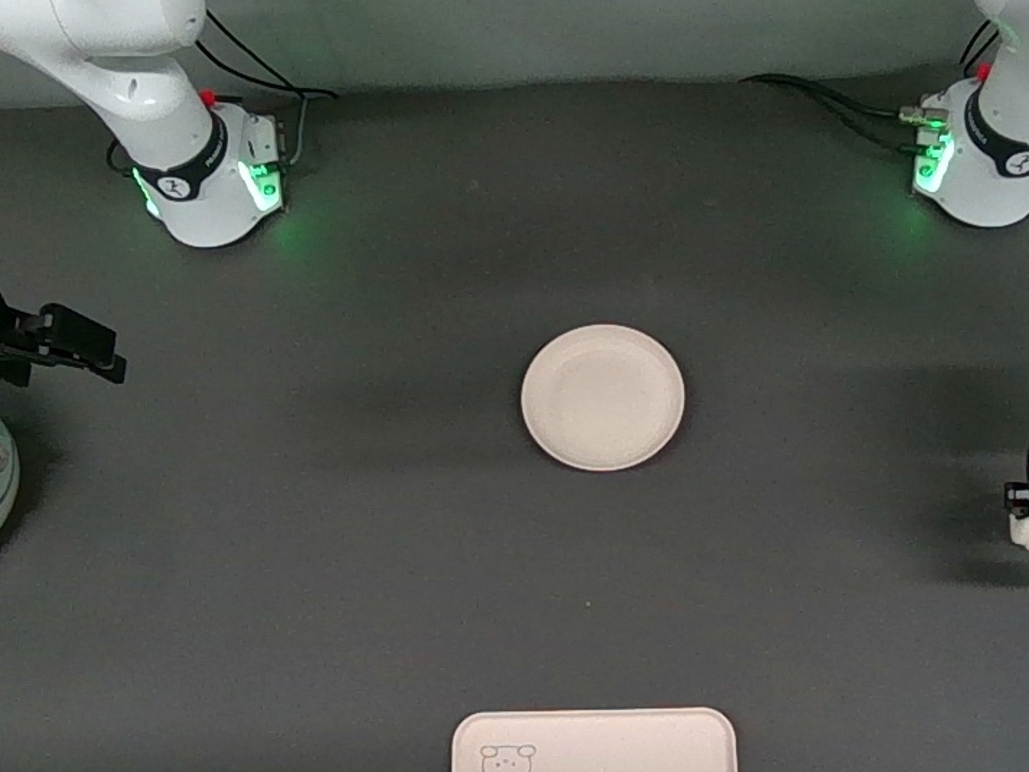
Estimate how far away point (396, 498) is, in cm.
113.1
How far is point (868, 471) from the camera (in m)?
1.11
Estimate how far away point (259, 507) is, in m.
1.13
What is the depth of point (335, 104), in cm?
134.2
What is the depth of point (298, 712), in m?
1.05
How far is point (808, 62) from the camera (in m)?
1.31
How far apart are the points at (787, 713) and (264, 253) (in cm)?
89.3
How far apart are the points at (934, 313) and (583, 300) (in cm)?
44.2
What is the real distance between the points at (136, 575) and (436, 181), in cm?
64.3
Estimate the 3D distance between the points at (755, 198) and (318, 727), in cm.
86.8
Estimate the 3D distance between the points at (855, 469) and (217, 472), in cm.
77.1
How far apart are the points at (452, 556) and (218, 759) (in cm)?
33.7
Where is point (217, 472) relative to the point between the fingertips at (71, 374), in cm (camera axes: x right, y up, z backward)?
-2.7, -6.4, -38.4
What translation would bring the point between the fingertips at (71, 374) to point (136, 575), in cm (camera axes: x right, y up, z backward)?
-10.7, -18.7, -34.2
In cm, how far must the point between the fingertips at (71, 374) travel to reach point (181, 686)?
42.7
